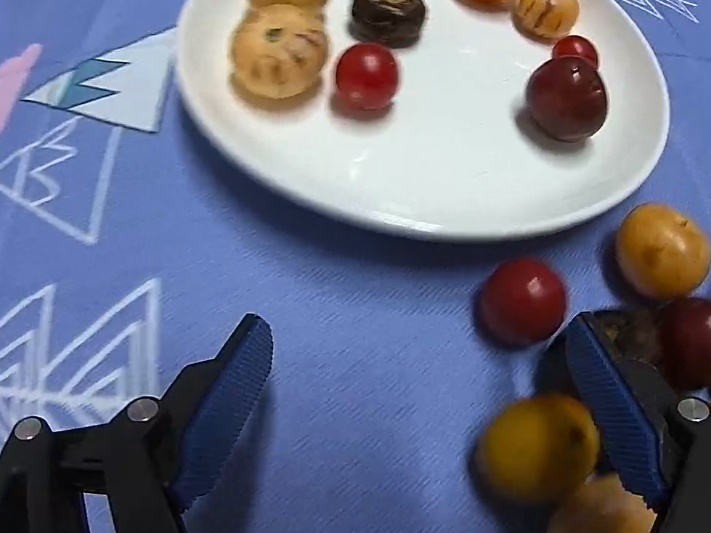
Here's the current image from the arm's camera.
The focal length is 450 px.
If I'm facing the camera, should I look to my left or right of the red tomato at (x=364, y=71) to find the red fruit at (x=521, y=297)?
(1) right (2) left
(2) left
Would a hand coming straight in from the right edge of the frame pass the red fruit at (x=521, y=297)'s horizontal position before reaching the red tomato at (x=364, y=71)'s?
(1) no (2) yes
(2) yes
The yellow fruit at (x=537, y=451) gets reached by a sideways scan starting at the image centre if the scan goes which way, left or right?
(1) right (2) left
(1) right
Is it correct to say that the red tomato at (x=364, y=71) sits farther from the camera than the yellow fruit at (x=537, y=451)?
(1) no (2) yes
(2) yes
